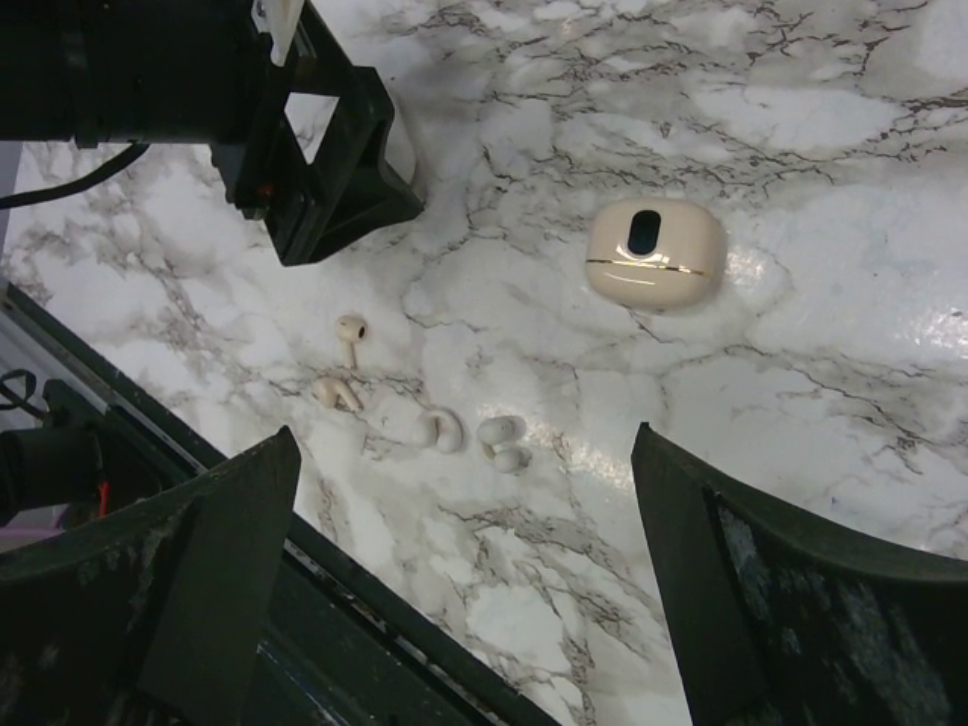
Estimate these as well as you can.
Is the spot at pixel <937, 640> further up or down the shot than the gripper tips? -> down
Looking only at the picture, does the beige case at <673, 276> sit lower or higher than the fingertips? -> higher
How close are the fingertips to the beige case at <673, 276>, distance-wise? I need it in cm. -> around 13.1 cm
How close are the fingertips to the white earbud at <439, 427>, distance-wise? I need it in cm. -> around 17.3 cm
